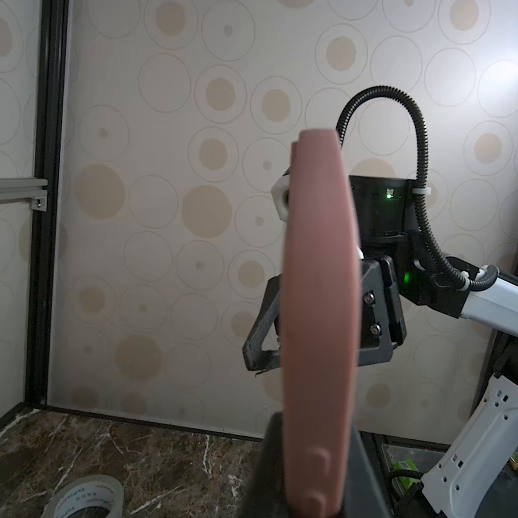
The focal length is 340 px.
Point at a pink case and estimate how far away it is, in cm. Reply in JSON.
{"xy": [320, 312], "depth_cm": 5.4}
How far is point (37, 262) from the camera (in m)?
0.694
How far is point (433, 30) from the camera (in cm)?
66.1
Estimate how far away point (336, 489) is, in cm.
6.1
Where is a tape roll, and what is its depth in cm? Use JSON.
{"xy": [93, 492], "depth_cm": 52.2}
